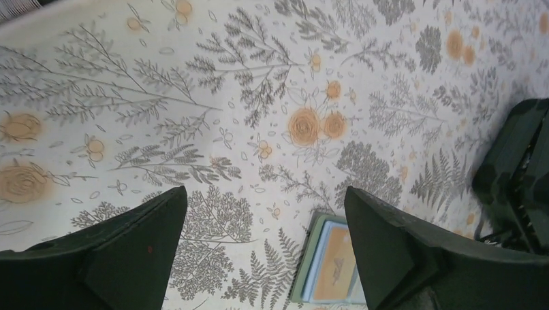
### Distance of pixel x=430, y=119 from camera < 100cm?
Yes

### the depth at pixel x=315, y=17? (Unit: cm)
30.2

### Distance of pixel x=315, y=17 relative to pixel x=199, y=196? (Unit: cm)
21.3

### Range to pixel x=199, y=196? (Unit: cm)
26.1

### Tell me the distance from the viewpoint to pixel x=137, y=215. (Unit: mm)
101

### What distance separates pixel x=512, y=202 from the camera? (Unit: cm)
44.4

